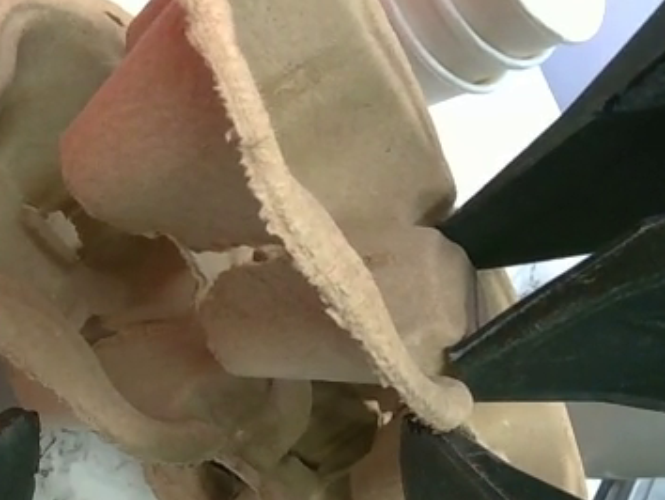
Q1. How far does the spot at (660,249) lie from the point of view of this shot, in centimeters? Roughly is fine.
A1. I'd say 13 centimeters.

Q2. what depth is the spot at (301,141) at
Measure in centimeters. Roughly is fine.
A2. About 18 centimeters from the camera.

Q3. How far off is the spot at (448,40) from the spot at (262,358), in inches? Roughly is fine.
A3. It comes to 6 inches.

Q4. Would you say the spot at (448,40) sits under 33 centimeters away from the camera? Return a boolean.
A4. true

